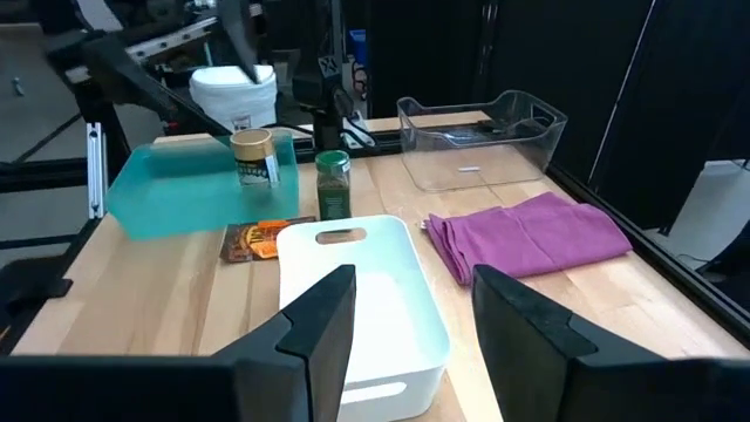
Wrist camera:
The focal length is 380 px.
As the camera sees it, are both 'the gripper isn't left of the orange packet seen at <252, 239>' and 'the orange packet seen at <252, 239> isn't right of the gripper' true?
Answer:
Yes.
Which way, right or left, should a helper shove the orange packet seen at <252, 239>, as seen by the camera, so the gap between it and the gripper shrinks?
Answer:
Right.
